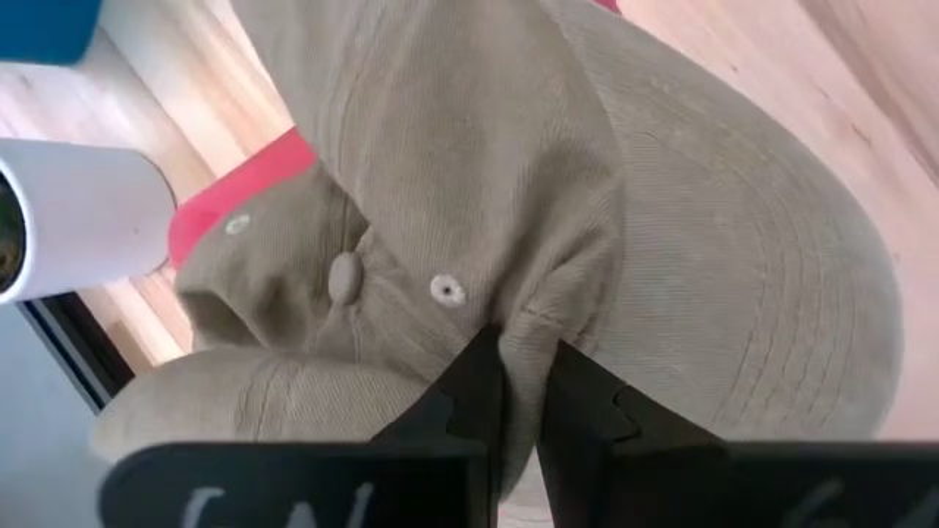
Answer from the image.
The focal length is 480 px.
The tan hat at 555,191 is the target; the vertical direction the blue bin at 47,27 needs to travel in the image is down.
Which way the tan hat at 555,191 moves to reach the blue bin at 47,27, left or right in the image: left.
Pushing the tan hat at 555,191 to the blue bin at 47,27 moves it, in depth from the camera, farther
